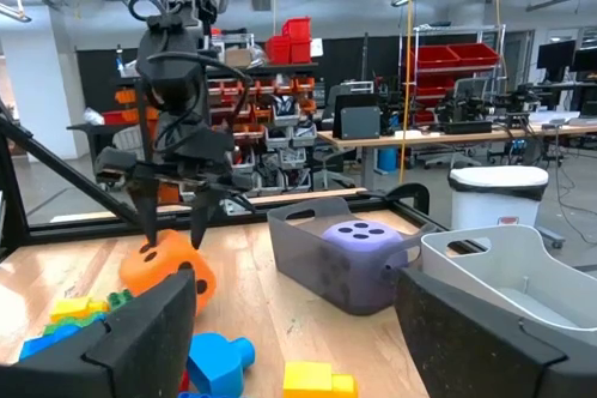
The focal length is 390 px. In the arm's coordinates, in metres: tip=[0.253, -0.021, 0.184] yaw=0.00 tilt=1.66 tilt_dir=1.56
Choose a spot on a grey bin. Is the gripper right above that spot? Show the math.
Grey bin: at (352, 277)
Where the gripper would land: below the picture
Error right in the picture ≈ 0.086 m
Error up in the picture ≈ 0.290 m
Picture right, in the arm's axes = (cos(yaw), sin(yaw)) = (cos(0.00), sin(0.00)) = (1.000, 0.000)
Picture up, in the arm's axes = (-sin(yaw), cos(yaw)) = (0.000, 1.000)
Move = error right × picture right + error up × picture up = 0.086 × (1.000, 0.000) + 0.290 × (0.000, 1.000) = (0.086, 0.290) m
New position = tip + move = (0.253, -0.021) + (0.086, 0.290) = (0.339, 0.269) m
Length of the move = √(0.086² + 0.290²) = 0.302 m
Lined up (within 0.02 m)? 0.302 ≥ 0.02, so no
